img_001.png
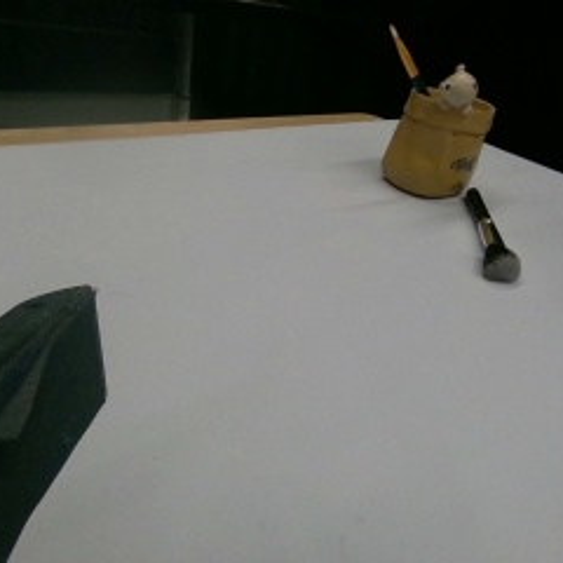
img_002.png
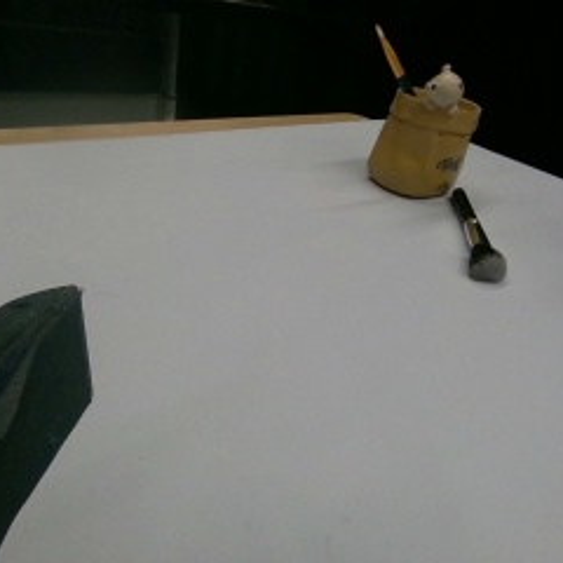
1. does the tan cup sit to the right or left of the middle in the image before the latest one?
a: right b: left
a
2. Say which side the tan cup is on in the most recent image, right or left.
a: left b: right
b
